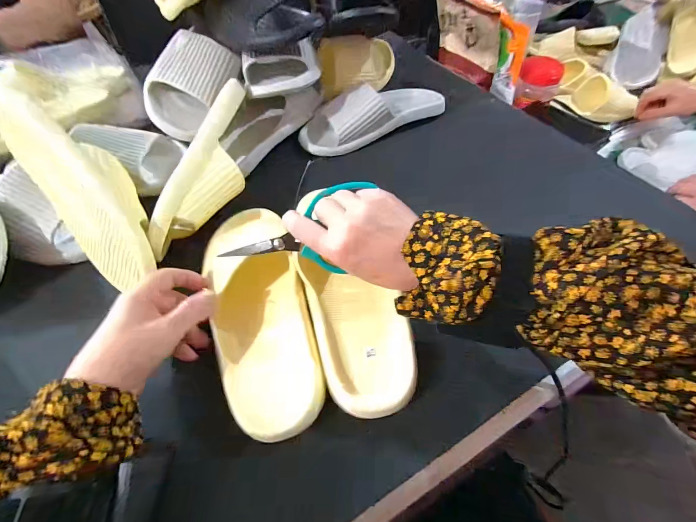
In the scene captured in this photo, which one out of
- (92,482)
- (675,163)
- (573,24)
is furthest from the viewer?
(573,24)

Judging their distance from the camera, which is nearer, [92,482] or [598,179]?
[92,482]

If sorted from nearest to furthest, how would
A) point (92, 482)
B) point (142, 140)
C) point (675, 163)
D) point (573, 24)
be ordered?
1. point (92, 482)
2. point (142, 140)
3. point (675, 163)
4. point (573, 24)

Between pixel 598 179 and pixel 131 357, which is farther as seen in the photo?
pixel 598 179

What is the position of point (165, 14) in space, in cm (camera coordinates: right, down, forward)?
(-24.7, -33.4, 42.8)

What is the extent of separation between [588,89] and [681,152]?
275 mm

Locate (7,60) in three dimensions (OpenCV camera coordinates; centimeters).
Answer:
(-56.2, -33.0, 52.0)

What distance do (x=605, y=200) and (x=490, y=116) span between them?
0.812 ft

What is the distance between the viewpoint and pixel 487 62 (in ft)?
2.142

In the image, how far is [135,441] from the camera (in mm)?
232

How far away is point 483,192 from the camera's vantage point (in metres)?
0.628

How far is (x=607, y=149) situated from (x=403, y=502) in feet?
2.855

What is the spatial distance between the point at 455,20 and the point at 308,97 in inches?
16.16

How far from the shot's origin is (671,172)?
1.966 feet

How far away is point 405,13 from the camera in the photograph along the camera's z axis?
891 mm

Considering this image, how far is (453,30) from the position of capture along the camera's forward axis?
0.697 metres

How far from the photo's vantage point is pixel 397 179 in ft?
2.202

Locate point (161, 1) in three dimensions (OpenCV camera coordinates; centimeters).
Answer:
(-24.7, -34.5, 41.9)

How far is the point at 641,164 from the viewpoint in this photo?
0.618 metres

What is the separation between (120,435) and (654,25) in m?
1.421

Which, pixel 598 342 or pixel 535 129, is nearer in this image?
pixel 598 342

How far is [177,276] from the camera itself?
0.996 feet

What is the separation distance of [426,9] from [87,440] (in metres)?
1.139
